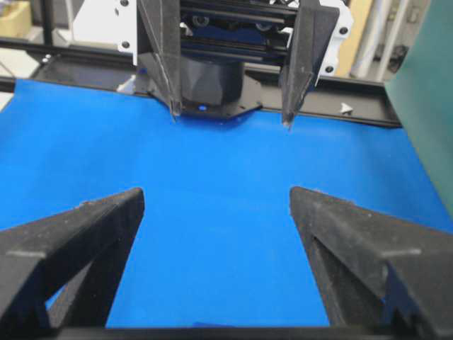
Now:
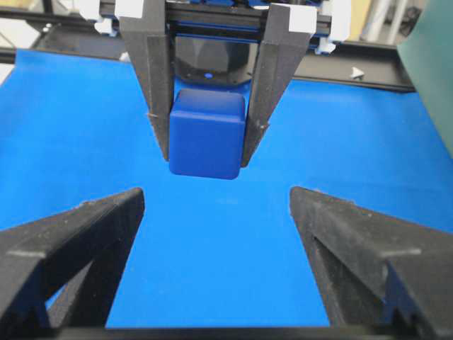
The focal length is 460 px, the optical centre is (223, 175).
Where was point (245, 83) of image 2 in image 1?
[239, 115]
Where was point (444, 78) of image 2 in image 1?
[429, 116]
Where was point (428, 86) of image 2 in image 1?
[414, 123]
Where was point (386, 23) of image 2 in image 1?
[375, 60]
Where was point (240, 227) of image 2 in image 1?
[230, 256]
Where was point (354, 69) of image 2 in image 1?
[343, 104]
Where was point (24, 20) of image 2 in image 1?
[24, 51]
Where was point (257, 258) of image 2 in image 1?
[247, 287]
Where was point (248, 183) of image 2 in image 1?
[239, 213]
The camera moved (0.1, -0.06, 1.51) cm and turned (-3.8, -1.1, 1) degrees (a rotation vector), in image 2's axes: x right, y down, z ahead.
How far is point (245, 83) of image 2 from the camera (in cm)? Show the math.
In image 1: (239, 115)
Lens distortion: small
Corrected for the turn = (239, 115) rotated by (3.8, 1.1, -1) degrees = (247, 83)
Shift in x = 247 - 245 = 2 px, too small to triangulate
Estimated depth ~ 74.0 cm
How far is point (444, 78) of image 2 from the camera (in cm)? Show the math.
In image 1: (429, 116)
Lens distortion: small
Corrected for the turn = (429, 116) rotated by (3.8, 1.1, -1) degrees = (441, 80)
Shift in x = 441 - 444 = -3 px, too small to triangulate
Estimated depth ~ 73.4 cm
